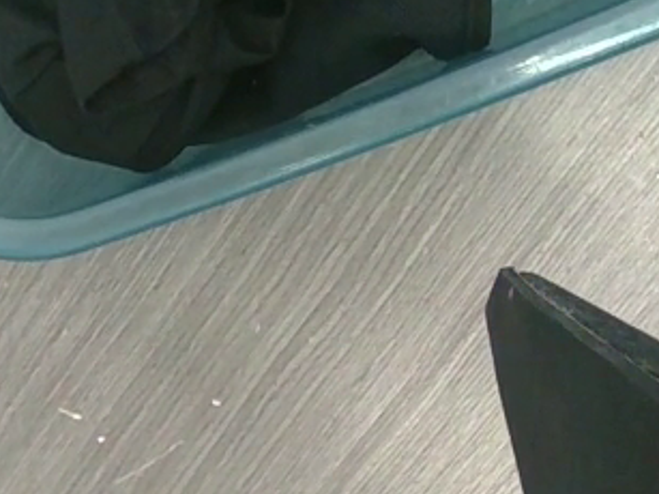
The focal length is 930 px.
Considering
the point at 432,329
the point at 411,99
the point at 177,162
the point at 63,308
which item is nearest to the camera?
the point at 411,99

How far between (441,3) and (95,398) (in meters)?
0.227

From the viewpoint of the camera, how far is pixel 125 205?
29.7 cm

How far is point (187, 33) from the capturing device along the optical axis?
267mm

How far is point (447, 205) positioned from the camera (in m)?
0.363

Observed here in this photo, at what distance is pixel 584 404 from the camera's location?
0.377 ft

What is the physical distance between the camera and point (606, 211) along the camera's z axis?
353 millimetres

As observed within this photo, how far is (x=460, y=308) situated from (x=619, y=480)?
0.261 m

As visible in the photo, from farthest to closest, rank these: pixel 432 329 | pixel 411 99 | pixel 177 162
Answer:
pixel 432 329, pixel 177 162, pixel 411 99

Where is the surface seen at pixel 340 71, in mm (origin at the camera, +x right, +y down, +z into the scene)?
(3, -58, 306)

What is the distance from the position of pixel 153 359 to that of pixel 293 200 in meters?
0.091

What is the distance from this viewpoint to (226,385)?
387 millimetres

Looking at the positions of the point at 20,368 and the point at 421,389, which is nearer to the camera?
the point at 421,389

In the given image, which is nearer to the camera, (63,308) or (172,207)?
(172,207)

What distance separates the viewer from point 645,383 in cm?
9.9

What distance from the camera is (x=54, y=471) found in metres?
0.407

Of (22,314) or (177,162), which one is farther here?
(22,314)

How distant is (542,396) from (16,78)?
24.0 cm

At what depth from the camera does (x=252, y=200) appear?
0.376 metres

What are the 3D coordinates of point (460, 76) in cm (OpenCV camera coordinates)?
(3.8, -5.0, 27.3)

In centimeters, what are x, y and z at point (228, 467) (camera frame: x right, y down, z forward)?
(-4.3, 9.1, 39.2)

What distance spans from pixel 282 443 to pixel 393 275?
0.275 ft
